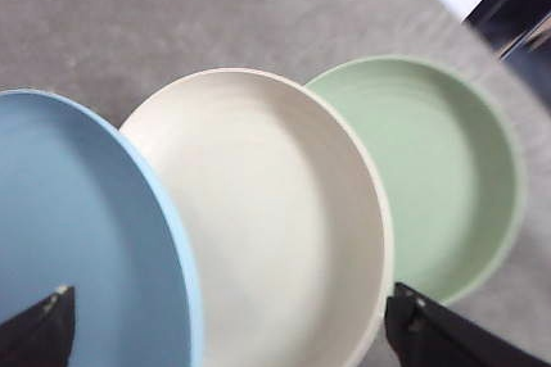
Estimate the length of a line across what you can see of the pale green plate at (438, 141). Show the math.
True size: about 17.7 cm
Opposite edges: (386, 57), (486, 276)
Apparent size = sqrt((486 - 386)^2 + (276 - 57)^2) = 241 px
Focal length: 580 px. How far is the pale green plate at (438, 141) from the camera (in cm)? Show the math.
Distance from the camera = focal length * true size / apparent size = 580 * 17.7 / 241 = 42.6 cm
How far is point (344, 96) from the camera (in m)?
0.46
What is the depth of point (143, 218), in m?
0.25
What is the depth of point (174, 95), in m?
0.36
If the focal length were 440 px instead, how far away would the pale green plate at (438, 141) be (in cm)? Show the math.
Distance from the camera = focal length * true size / apparent size = 440 * 17.7 / 241 = 32.3 cm
